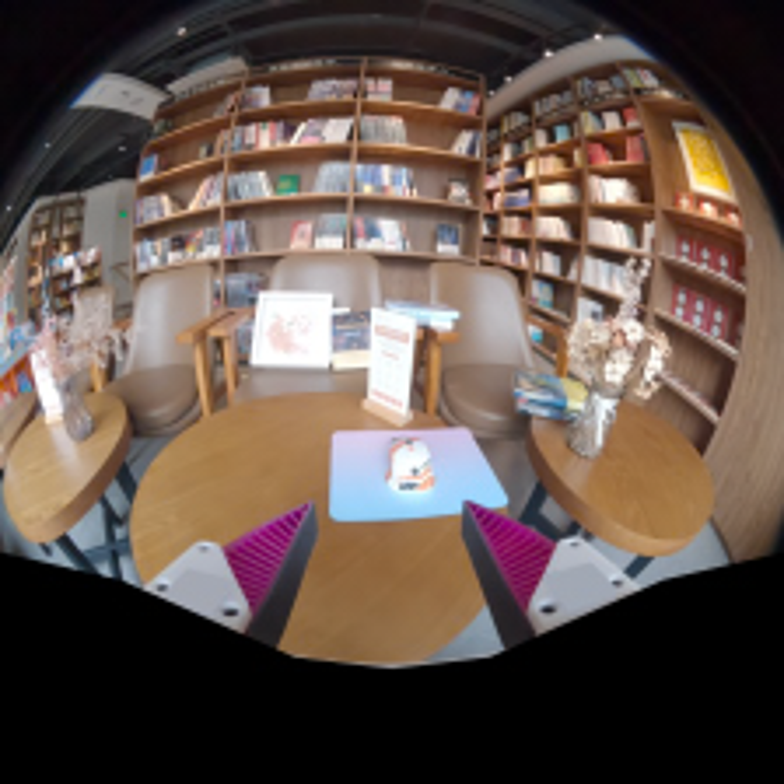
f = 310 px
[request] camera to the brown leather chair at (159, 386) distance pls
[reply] Roughly 83.9 cm
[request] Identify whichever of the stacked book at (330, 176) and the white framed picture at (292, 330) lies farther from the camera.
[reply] The stacked book
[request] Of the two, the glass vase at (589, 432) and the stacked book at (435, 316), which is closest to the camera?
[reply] The glass vase
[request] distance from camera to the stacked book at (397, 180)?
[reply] Roughly 159.0 cm
